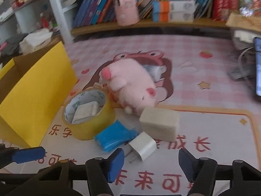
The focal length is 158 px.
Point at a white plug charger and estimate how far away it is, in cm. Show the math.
Location: (143, 146)
Edges: (133, 139), (147, 157)
Size in pixels = sqrt((147 - 133)^2 + (157 - 139)^2) = 23 px
Real size: about 3.1 cm
Distance from the camera = focal length * real size / size in pixels = 158 * 3.1 / 23 = 21.3 cm
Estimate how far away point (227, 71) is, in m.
0.336
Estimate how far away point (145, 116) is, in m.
0.221
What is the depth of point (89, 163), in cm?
8.6
